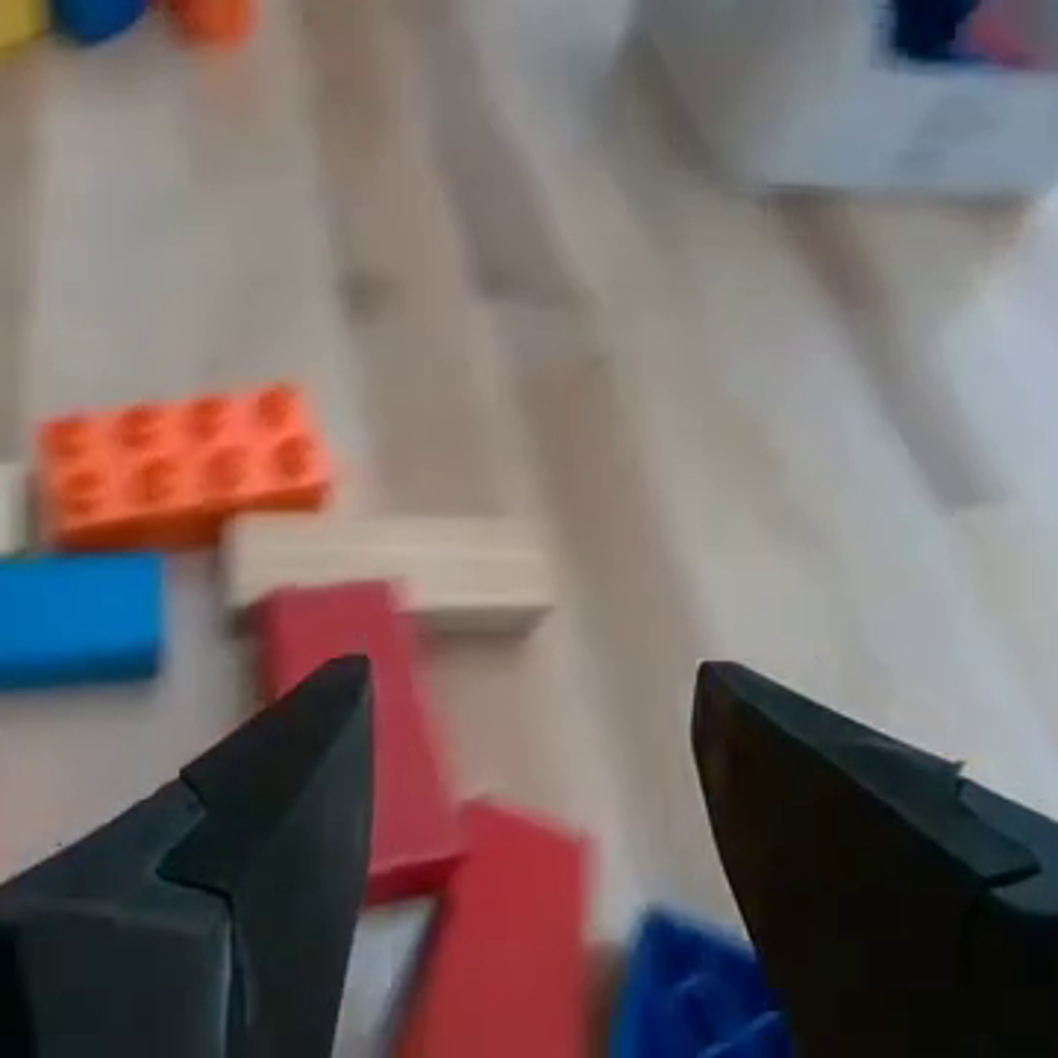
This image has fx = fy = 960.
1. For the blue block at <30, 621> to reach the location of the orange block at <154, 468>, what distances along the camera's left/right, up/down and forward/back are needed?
Right by 2.0 centimeters, then up by 3.3 centimeters, then forward by 1.9 centimeters
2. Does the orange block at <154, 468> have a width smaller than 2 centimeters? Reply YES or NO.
NO
